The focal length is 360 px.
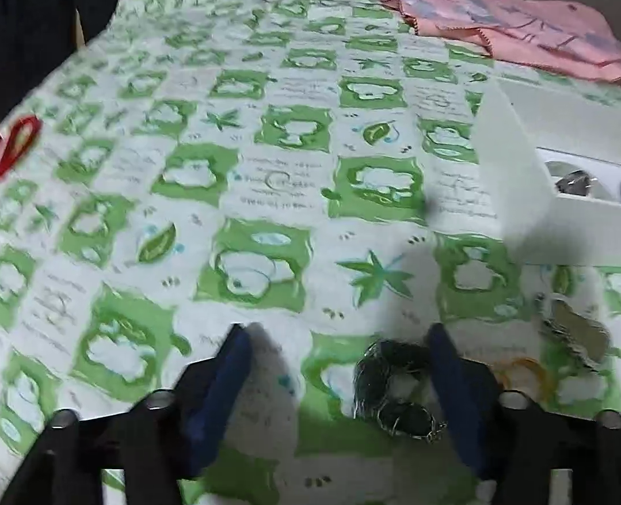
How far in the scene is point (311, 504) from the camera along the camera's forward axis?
0.300 feet

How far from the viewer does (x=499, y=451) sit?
60mm

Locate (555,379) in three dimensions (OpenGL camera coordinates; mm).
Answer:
(95, -52, -109)

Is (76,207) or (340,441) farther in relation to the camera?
(76,207)

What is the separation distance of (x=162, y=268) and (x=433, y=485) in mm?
133

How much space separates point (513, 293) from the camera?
0.133m

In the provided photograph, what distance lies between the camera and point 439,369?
0.321 feet

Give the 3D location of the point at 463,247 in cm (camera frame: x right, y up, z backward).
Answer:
(6.8, 0.2, -14.7)

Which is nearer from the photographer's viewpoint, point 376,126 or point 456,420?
point 456,420

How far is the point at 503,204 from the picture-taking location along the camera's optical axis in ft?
0.496

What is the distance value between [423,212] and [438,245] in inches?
0.75

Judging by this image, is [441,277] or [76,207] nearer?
[441,277]

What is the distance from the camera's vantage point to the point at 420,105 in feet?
0.700

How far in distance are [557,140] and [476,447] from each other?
20.5cm

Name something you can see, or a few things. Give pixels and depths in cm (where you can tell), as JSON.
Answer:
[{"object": "green-and-white tablecloth", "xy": [251, 196], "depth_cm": 16.6}, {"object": "orange ring", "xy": [522, 374]}, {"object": "silver pendant", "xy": [574, 328], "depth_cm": 11.8}, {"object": "dark metal bracelet", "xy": [395, 388]}]

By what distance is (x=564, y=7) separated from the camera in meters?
0.439

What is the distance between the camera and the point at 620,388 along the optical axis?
101 mm

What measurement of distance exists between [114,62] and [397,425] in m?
0.389
